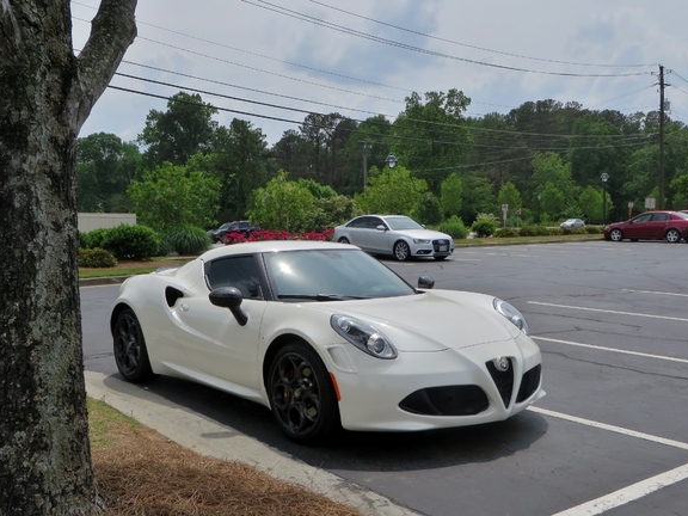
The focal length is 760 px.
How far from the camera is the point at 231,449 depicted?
5.04 metres

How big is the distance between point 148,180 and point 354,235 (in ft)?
40.7

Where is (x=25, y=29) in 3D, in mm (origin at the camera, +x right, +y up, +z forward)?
(-1410, 1013, 3373)

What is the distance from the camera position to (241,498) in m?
3.75

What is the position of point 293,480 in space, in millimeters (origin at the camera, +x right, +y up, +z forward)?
(-298, -1308, 4443)

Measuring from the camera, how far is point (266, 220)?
32030mm

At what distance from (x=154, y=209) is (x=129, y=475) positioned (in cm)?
2890

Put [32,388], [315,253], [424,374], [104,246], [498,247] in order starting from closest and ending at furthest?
[32,388] < [424,374] < [315,253] < [104,246] < [498,247]

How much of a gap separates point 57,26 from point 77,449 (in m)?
1.94

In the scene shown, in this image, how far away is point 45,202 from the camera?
343 cm

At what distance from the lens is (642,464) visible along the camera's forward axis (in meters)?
4.77

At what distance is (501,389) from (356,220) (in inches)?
845

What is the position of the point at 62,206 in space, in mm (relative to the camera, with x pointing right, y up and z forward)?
(-1295, 239, 3504)

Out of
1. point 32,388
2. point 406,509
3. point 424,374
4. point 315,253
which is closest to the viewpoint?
point 32,388

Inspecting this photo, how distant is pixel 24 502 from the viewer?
3.29 m

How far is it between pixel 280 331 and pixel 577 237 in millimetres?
39377

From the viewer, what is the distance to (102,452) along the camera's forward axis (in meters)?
4.60

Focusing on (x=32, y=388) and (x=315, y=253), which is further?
(x=315, y=253)

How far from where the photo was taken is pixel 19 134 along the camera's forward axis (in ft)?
11.0

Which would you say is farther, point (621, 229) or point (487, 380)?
point (621, 229)

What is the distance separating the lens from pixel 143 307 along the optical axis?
694cm

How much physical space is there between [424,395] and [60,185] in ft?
8.39

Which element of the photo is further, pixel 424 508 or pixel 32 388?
pixel 424 508
